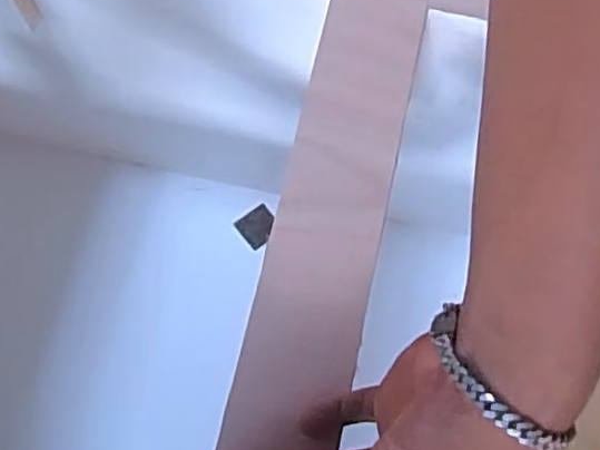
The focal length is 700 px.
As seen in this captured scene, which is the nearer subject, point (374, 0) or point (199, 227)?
point (374, 0)

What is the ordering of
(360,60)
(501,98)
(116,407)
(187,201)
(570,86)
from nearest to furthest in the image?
(570,86) < (501,98) < (360,60) < (116,407) < (187,201)

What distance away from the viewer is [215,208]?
2.605 feet

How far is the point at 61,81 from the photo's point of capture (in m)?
0.64

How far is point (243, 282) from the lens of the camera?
0.79m

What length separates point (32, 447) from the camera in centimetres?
66.3

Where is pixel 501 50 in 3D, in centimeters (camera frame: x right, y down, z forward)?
(6.0, -5.2, 21.1)

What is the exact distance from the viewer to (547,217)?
0.668ft

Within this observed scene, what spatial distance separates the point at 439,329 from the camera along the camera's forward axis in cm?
25.1

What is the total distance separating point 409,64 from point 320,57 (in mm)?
54

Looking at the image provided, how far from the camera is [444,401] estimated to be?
231 millimetres

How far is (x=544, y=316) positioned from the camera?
0.21 metres

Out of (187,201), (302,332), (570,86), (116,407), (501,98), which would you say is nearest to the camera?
(570,86)

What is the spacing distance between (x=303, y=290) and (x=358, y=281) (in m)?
0.03

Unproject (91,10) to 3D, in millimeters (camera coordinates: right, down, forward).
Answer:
(-160, -164, 545)

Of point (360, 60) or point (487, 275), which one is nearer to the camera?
point (487, 275)

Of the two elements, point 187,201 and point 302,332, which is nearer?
point 302,332

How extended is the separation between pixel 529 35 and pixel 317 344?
0.717 feet

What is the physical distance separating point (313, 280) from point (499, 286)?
174 millimetres

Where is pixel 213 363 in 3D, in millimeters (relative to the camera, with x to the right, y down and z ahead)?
(-94, 150, 758)

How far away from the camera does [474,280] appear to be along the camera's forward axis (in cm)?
23.1

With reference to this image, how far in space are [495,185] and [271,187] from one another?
573mm

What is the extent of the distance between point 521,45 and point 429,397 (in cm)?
11.7
